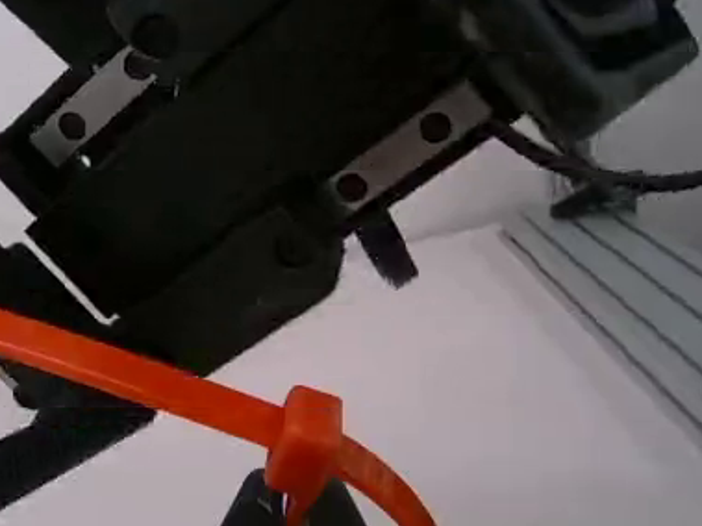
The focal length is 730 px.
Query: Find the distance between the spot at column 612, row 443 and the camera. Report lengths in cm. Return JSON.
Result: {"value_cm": 53.5}
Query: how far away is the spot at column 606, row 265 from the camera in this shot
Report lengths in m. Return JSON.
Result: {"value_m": 0.718}
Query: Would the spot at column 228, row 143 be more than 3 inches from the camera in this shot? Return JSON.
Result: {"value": true}
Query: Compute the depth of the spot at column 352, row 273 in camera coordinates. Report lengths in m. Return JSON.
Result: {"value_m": 0.888}
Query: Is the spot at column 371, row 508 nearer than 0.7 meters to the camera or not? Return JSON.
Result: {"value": true}
